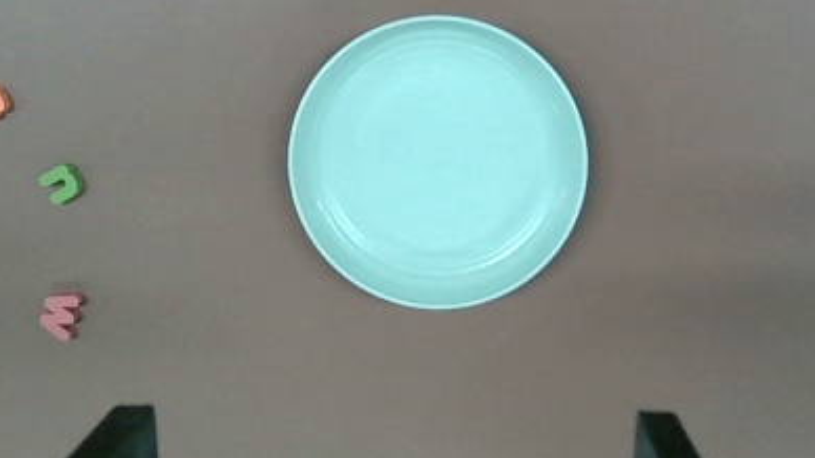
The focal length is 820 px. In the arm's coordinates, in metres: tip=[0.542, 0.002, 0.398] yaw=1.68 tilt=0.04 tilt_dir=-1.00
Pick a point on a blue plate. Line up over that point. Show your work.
Blue plate: pixel (440, 141)
Spot straight below the gripper: (455, 143)
Error right in the picture ≈ -0.011 m
Error up in the picture ≈ 0.001 m
Picture right, in the arm's axes = (cos(yaw), sin(yaw)) = (cos(1.68), sin(1.68)) = (-0.109, 0.994)
Picture up, in the arm's axes = (-sin(yaw), cos(yaw)) = (-0.994, -0.109)
Move = error right × picture right + error up × picture up = -0.011 × (-0.109, 0.994) + 0.001 × (-0.994, -0.109) = (0.000, -0.011) m
Goal = tip + move = (0.542, 0.002) + (0.000, -0.011) = (0.542, -0.009) m
Distance to move = √(0.000² + (-0.011)²) = 0.011 m
Lined up before the move (within 0.02 m)? 0.011 < 0.02, so yes
